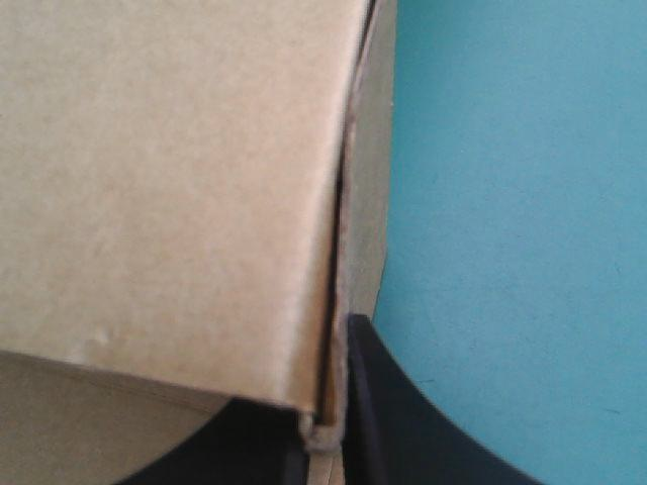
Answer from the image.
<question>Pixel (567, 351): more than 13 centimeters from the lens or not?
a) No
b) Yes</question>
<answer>b)</answer>
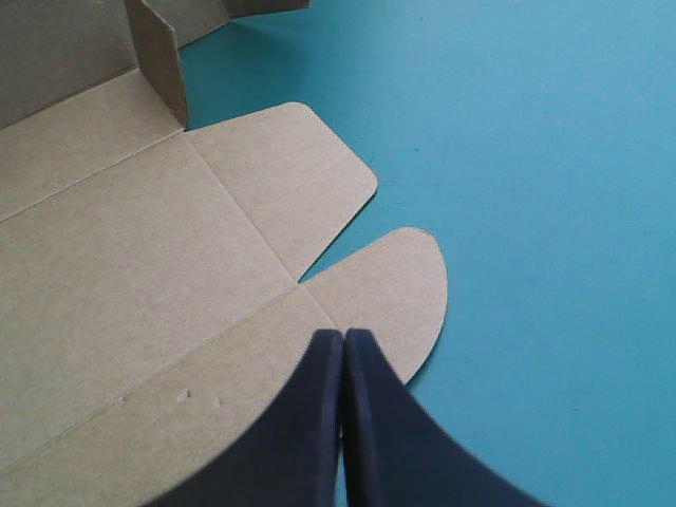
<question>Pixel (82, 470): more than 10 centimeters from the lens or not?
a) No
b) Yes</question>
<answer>b)</answer>
